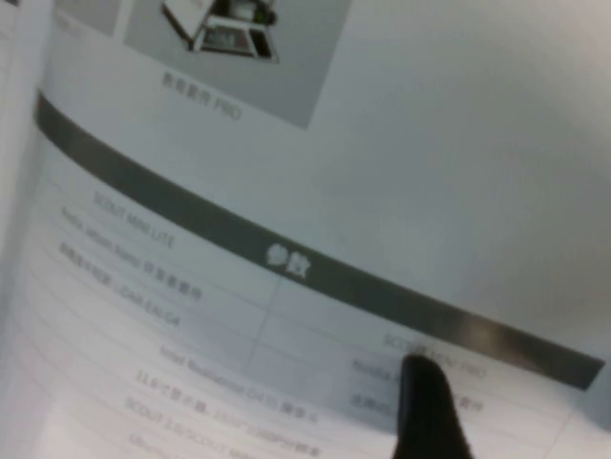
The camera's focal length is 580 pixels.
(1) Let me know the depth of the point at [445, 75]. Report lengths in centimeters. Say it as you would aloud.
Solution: ten centimetres
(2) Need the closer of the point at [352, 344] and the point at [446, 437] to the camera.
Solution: the point at [446, 437]
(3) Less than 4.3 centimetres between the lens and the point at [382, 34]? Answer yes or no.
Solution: no
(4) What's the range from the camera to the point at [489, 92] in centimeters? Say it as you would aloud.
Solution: ten centimetres
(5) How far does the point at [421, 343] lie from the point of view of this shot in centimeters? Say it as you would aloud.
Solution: twelve centimetres
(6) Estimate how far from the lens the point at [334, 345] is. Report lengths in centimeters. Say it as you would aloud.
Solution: twelve centimetres
